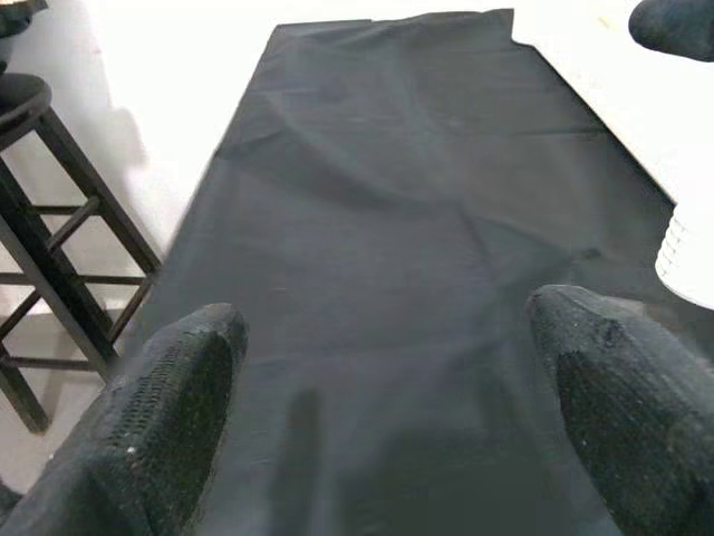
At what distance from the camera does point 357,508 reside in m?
0.169

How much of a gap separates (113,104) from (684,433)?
2.968 feet

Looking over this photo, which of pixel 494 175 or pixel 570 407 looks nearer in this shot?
pixel 570 407

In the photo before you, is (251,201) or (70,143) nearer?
(251,201)

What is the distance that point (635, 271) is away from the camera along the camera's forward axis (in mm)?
255

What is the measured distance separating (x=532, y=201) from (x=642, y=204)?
7.1 centimetres

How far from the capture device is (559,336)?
0.284 feet

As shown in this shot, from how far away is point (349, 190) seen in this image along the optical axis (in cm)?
33.0

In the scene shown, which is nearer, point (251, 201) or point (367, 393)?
point (367, 393)

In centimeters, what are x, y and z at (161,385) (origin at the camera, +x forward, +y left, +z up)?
(7.0, 3.1, -1.8)

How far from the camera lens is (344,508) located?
0.555ft

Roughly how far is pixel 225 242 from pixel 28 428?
90.9 centimetres

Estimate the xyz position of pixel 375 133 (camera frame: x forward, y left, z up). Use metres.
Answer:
(0.399, -0.010, 0.119)

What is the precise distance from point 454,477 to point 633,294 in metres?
0.143

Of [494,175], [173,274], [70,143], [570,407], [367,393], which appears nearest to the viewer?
[570,407]

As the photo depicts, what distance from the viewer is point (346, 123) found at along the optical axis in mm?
417

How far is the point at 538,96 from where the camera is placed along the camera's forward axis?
0.440 meters

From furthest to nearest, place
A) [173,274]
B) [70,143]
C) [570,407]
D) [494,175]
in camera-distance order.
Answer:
[70,143] > [494,175] > [173,274] > [570,407]

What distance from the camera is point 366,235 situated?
0.951 feet

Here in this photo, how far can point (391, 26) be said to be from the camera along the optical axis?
0.645 meters

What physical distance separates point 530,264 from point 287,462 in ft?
0.566

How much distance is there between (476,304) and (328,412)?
9.9cm

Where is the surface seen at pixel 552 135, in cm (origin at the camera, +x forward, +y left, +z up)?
(37.9, -15.8, 11.1)
